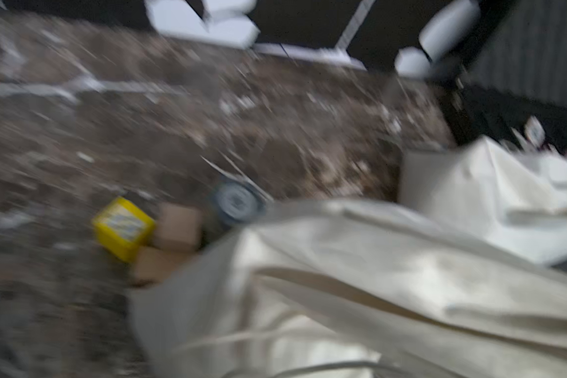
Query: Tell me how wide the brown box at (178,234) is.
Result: 3.4 cm.
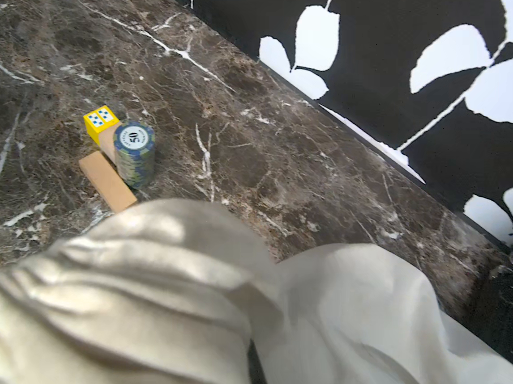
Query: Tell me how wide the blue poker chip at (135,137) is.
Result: 3.6 cm.
